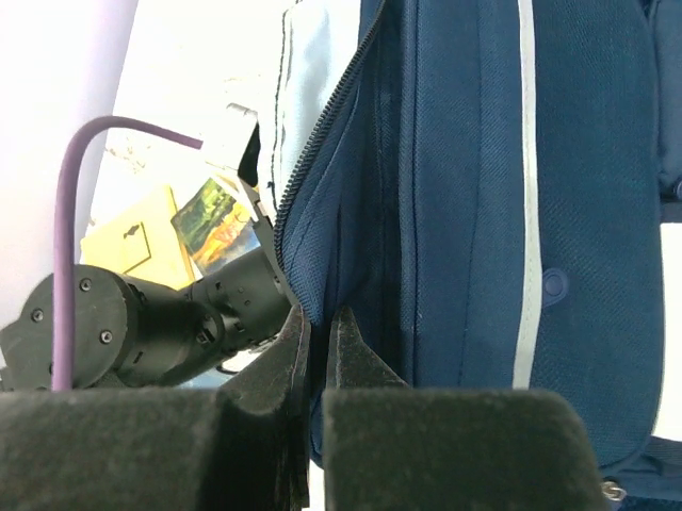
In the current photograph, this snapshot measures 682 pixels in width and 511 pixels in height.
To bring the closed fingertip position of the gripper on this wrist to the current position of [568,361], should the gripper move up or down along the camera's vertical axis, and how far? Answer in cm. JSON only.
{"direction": "down", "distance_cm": 2.9}

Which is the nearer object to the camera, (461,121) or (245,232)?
(461,121)

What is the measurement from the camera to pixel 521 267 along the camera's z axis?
184 millimetres

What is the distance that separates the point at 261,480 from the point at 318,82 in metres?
0.16

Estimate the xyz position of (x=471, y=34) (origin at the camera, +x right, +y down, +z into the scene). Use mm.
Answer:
(56, -99, 183)

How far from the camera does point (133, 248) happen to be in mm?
626

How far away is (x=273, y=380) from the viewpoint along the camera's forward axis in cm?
8.1

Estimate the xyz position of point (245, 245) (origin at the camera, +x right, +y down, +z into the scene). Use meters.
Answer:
(-0.123, -0.016, 0.520)

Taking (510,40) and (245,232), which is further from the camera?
(245,232)

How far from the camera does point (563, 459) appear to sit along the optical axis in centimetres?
3.0

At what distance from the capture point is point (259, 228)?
246mm

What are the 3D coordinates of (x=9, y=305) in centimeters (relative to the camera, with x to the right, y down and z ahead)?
(-55.2, 7.6, 67.9)

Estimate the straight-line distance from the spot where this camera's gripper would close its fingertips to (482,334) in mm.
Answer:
76

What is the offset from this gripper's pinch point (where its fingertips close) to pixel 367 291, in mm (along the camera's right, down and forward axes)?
(15, -6, 19)

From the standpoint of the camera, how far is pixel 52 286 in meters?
0.19

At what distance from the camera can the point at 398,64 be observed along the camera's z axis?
178 millimetres

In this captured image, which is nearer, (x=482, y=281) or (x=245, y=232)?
(x=482, y=281)

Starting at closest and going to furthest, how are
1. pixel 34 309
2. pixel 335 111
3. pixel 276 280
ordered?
pixel 335 111, pixel 34 309, pixel 276 280

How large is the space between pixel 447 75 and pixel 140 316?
17.3cm

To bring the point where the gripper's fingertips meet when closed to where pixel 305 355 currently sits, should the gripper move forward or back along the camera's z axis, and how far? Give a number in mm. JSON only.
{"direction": "back", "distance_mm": 52}

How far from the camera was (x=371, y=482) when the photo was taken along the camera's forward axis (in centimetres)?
2.9

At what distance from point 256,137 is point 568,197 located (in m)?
0.18

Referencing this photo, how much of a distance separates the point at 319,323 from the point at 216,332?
143 mm

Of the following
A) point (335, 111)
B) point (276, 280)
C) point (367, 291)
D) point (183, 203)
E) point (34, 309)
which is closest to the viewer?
point (335, 111)

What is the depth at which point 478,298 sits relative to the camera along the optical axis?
184mm

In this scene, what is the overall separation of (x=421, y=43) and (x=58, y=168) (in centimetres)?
69.5

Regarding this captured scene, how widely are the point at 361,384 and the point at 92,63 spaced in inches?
30.36
